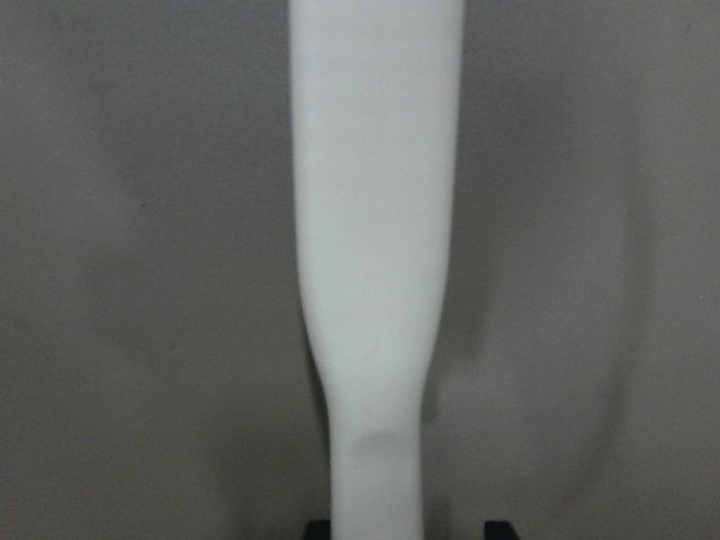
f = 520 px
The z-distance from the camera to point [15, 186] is 17 cm.
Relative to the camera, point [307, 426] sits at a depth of 20 cm.
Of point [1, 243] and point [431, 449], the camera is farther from point [431, 449].
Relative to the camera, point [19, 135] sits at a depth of 17 cm.
